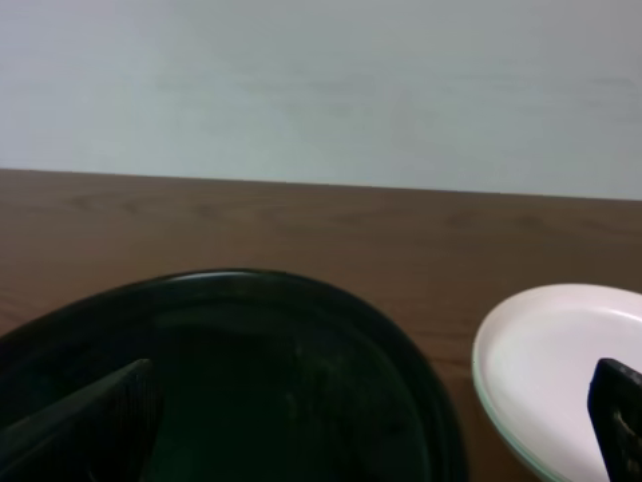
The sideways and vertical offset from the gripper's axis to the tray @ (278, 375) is 2.7 inches to the left and 6.1 inches down.
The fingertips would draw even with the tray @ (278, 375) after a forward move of 7.1 inches.
